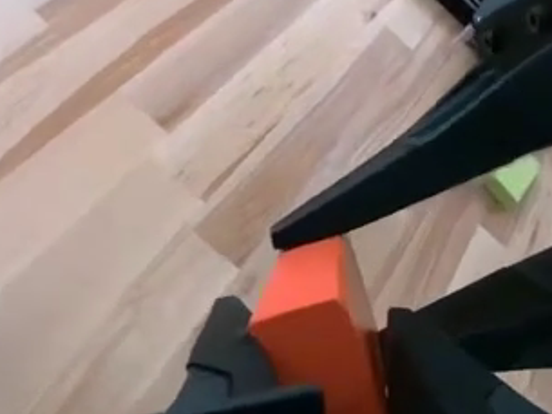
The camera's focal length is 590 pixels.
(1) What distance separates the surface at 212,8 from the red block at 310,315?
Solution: 16.3 inches
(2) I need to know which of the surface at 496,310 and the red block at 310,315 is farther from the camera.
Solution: the surface at 496,310
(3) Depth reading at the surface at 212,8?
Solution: 18.1 inches
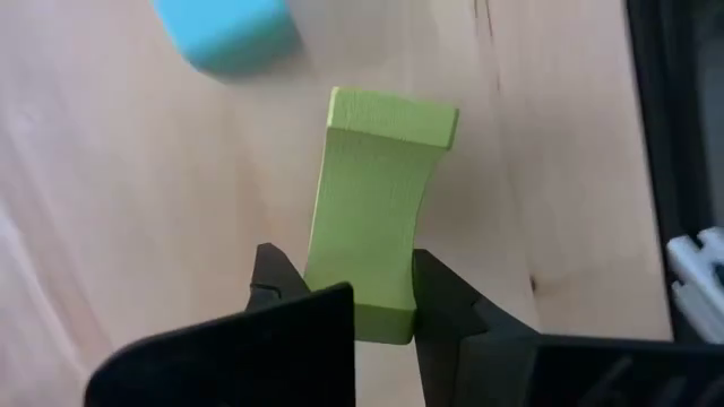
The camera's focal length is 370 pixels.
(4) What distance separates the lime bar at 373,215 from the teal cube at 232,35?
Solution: 2.4 inches
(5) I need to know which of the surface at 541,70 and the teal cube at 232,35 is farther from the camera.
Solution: the surface at 541,70
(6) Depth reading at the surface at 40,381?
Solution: 5.3 inches
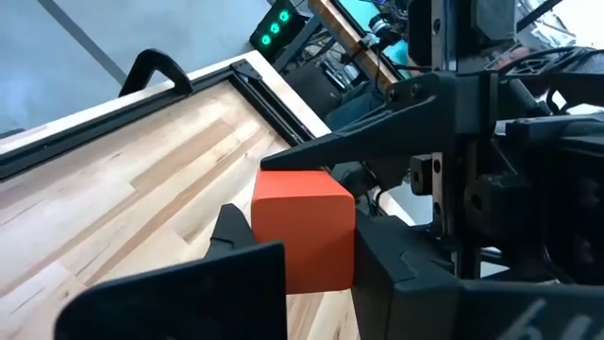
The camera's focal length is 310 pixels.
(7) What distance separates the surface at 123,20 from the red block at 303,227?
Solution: 86.0 inches
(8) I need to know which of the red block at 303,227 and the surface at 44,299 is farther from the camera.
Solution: the surface at 44,299
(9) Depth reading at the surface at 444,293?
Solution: 1.6 inches
